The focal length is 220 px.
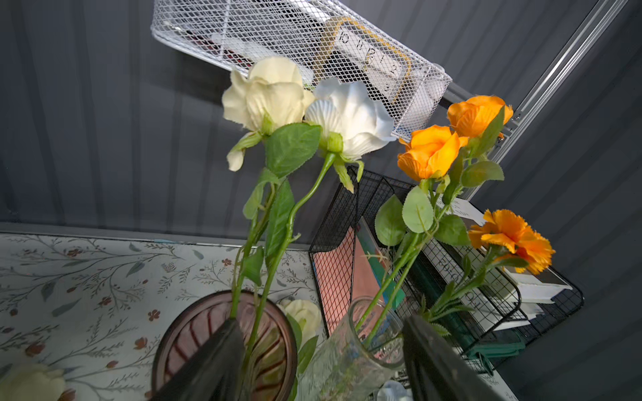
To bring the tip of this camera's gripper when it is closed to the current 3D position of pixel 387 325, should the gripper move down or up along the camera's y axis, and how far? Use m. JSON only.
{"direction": "down", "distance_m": 0.093}

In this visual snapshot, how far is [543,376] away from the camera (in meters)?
0.49

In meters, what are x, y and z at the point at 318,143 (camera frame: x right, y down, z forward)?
(-0.002, -0.042, 0.180)

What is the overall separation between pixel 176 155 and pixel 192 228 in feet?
0.56

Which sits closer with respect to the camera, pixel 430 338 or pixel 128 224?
pixel 430 338

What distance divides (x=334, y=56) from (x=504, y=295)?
43.1 cm

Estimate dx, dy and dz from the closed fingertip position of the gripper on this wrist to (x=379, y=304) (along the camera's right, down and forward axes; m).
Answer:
(0.075, 0.073, 0.188)

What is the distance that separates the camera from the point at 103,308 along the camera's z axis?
33.3cm

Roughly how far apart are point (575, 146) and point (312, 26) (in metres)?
0.61

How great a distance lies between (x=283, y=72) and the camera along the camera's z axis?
0.573 feet

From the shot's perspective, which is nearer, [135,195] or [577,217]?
[135,195]

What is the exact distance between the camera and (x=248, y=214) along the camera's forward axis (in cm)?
18.1

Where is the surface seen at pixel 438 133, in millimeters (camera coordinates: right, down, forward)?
(130, -69, 247)

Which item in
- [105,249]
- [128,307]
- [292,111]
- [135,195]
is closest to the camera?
[292,111]

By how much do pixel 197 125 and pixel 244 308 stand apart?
328 millimetres

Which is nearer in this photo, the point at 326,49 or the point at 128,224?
the point at 326,49

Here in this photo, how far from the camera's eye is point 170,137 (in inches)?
15.64

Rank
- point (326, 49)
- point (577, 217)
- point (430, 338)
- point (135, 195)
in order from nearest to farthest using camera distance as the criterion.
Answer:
point (430, 338), point (326, 49), point (135, 195), point (577, 217)

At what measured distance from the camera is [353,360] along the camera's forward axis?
241mm

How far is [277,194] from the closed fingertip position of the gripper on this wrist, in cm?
10.7

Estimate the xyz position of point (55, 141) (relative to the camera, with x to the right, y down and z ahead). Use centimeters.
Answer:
(-41.8, -8.7, 35.4)

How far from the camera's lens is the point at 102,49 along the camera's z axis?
1.029 feet

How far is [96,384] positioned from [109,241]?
231 mm

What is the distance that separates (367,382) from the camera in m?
0.25

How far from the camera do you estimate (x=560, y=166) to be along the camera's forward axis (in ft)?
1.67

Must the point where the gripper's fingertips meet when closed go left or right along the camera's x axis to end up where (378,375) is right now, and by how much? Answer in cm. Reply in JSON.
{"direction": "right", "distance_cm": 6.0}

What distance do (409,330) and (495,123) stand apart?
10.38 inches
